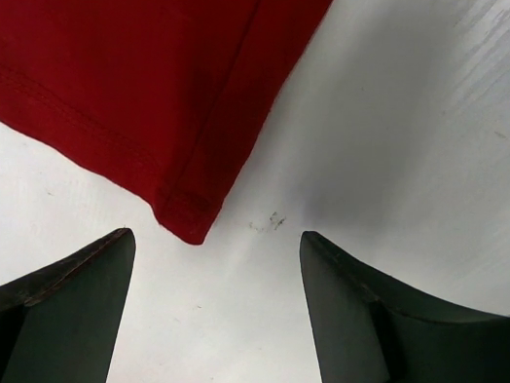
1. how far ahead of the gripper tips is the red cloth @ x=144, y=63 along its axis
3.8 cm
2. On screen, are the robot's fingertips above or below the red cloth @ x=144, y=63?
below
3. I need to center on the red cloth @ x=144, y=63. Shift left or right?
left
